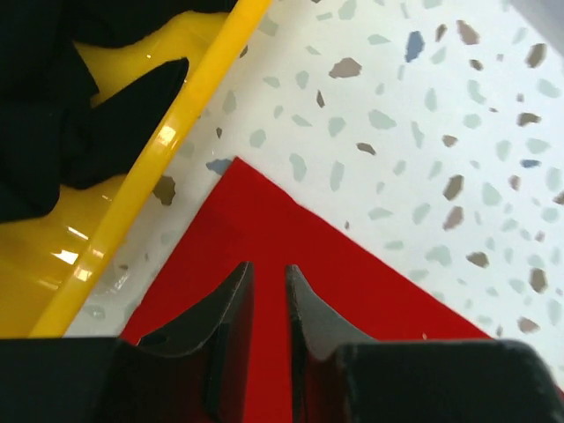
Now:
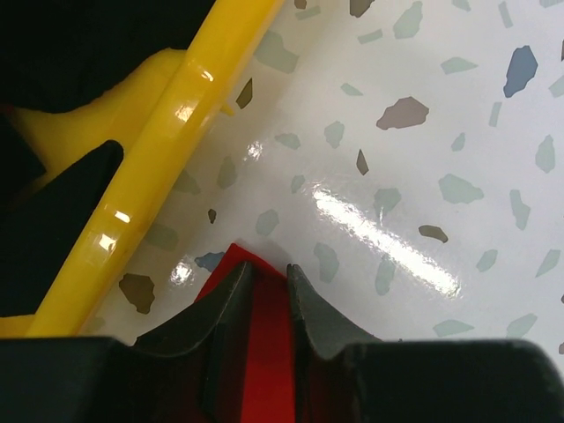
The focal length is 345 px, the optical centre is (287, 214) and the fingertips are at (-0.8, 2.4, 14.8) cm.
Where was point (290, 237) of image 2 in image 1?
[273, 149]
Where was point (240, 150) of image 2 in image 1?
[239, 86]
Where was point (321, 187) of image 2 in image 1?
[294, 115]
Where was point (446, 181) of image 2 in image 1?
[372, 113]
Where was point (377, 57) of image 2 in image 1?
[329, 30]
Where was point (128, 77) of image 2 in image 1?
[161, 28]
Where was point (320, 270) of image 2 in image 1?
[294, 172]
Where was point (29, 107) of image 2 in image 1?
[92, 42]
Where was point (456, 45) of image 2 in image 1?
[377, 26]
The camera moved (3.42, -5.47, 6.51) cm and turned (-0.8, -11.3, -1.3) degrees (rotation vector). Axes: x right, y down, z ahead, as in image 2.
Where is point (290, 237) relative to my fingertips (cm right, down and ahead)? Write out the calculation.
Same point in image 1: (273, 149)
Lens distortion: small
Without the rotation = (273, 149) rotated by (0.8, 11.3, 1.3) degrees = (343, 144)
Disparity in y = 144 - 237 = -93 px
Pixels from centre = 144 - 214 = -70 px
Depth = (focal length · move down - pixels from centre · move ahead) / disparity = (345 · (-5.47) - (-70) · 6.51) / (-93) = (-1887.15 - (-455.7)) / (-93) = -1431.45 / (-93) = 15.4 cm
Right of the camera = (x - centre x) · depth / focal length = (290 - 287) · 15.4 / 345 = 0.1 cm
Down from the camera = (y - centre y) · depth / focal length = (237 - 214) · 15.4 / 345 = 1.0 cm
From the fingertips = (right, down, depth) - fingertips = (0.1, 1.0, 15.4) - (-0.8, 2.4, 14.8) = (0.9, -1.4, 0.6) cm
Between the fingers? maybe
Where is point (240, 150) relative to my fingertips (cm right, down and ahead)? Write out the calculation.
Same point in image 1: (239, 86)
Lens distortion: small
Without the rotation = (239, 86) rotated by (0.8, 11.3, 1.3) degrees = (310, 81)
Disparity in x = 310 - 240 = 70 px
Pixels from centre = 310 - 287 = 23 px
Depth = (focal length · move right - pixels from centre · move ahead) / disparity = (345 · 3.42 - 23 · 6.51) / 70 = (1179.9 - 149.73) / 70 = 1030.17 / 70 = 14.7 cm
Right of the camera = (x - centre x) · depth / focal length = (240 - 287) · 14.7 / 345 = -2.0 cm
Down from the camera = (y - centre y) · depth / focal length = (150 - 214) · 14.7 / 345 = -2.7 cm
From the fingertips = (right, down, depth) - fingertips = (-2.0, -2.7, 14.7) - (-0.8, 2.4, 14.8) = (-1.2, -5.1, -0.1) cm
Between the fingers? no
